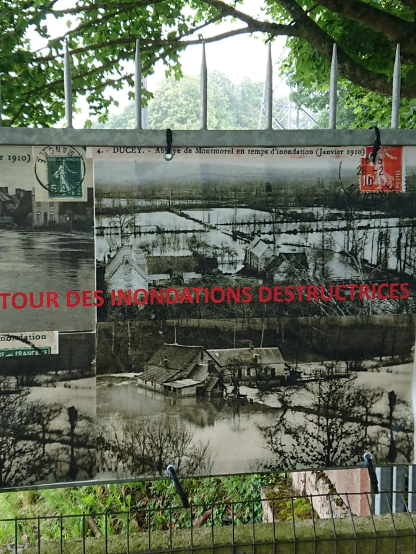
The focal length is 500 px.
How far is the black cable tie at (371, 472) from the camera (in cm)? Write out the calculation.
Opposite edges: (367, 452), (375, 493)
Actual size ≈ 20.8 cm
Apparent size = √((375 - 367)² + (493 - 452)²) = 42 px
Depth = focal length · actual size / apparent size = 500 · 20.8 / 42 = 247.6 cm
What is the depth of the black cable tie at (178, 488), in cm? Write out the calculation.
Opposite edges: (168, 464), (188, 508)
Actual size ≈ 22.5 cm
Apparent size = √((188 - 168)² + (508 - 464)²) = 48 px
Depth = focal length · actual size / apparent size = 500 · 22.5 / 48 = 234.4 cm
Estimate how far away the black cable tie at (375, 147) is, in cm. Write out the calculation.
Opposite edges: (376, 126), (374, 163)
Actual size ≈ 17.5 cm
Apparent size = √((376 - 374)² + (163 - 126)²) = 37 px
Depth = focal length · actual size / apparent size = 500 · 17.5 / 37 = 236.5 cm
